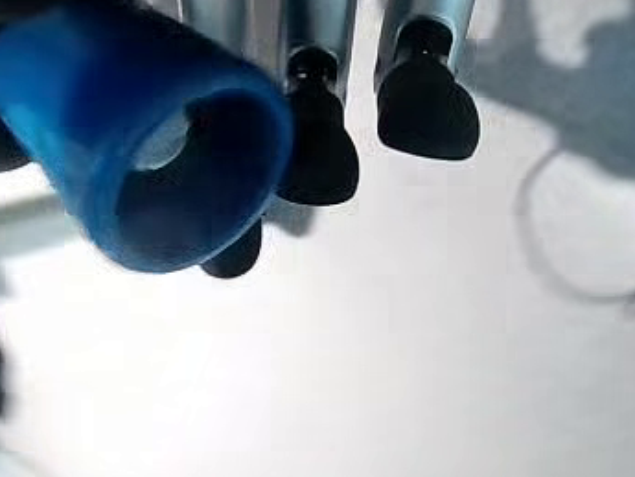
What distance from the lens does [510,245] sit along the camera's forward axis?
53.4 cm

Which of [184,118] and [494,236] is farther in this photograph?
[494,236]

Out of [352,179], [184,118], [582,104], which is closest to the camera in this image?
[184,118]

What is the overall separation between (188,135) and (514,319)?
19.88 inches

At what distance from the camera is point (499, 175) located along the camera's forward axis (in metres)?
0.521

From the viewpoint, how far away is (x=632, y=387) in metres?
0.523

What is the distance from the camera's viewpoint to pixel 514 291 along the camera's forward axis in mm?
544

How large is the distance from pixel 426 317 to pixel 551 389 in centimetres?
12.1

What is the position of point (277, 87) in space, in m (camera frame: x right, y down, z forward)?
(-0.006, -0.022, 0.082)

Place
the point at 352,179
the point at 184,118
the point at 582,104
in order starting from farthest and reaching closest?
the point at 582,104, the point at 352,179, the point at 184,118

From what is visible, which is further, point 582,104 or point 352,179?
point 582,104

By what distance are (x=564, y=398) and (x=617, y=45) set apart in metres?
0.300

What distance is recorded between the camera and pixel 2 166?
0.256ft

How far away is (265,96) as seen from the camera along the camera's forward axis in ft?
0.262

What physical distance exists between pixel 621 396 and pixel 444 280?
0.166 m

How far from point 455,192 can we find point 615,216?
0.401ft

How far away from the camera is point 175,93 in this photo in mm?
65

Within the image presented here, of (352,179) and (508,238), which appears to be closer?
(352,179)

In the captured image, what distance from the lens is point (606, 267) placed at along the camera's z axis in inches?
19.83

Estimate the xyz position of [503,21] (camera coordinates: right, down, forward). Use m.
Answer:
(0.147, -0.175, 0.483)

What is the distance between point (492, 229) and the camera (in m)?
0.537

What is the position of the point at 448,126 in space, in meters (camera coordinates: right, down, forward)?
(0.025, -0.022, 0.117)
